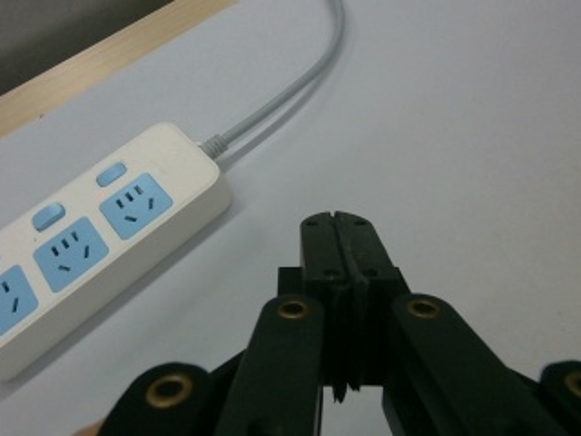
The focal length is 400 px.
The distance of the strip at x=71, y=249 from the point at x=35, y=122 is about 17.5 cm.
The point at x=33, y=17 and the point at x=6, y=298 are 237.0 cm apart.
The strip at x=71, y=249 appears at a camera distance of 21.6 cm.
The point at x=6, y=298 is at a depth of 20.6 cm.
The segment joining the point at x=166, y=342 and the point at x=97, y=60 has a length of 32.6 cm.
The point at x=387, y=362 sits 7.8 cm from the camera.
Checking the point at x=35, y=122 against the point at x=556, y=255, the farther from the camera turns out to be the point at x=35, y=122.
